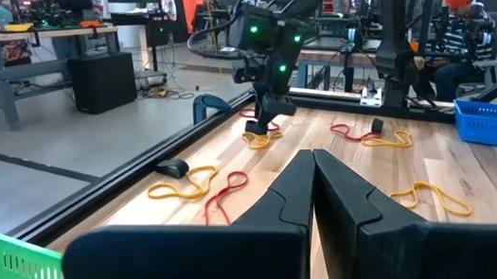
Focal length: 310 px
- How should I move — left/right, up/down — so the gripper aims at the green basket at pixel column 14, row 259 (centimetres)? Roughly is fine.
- 23 cm left / 14 cm down.
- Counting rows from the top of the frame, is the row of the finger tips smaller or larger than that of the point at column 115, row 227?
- Smaller.
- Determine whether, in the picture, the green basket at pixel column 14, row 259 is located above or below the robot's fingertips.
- Below.
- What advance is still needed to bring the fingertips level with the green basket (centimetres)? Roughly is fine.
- About 9 cm.
